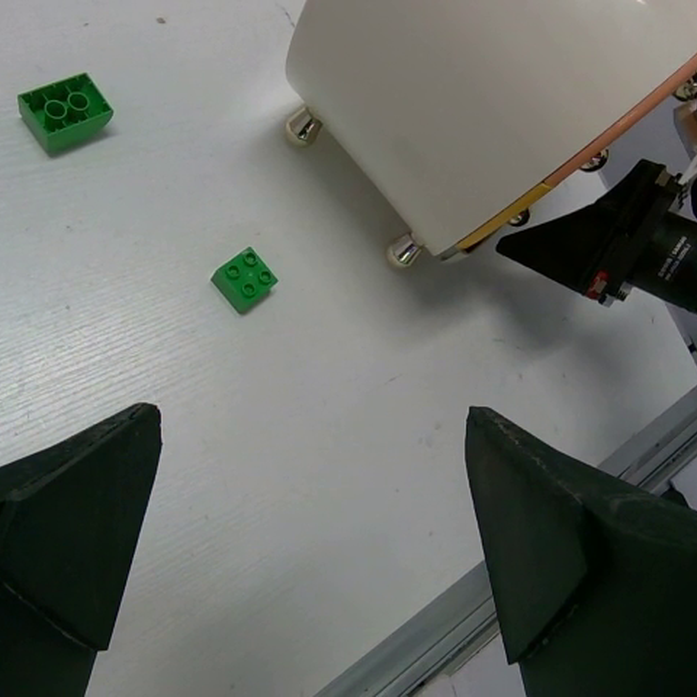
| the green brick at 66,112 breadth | 0.051 meters |
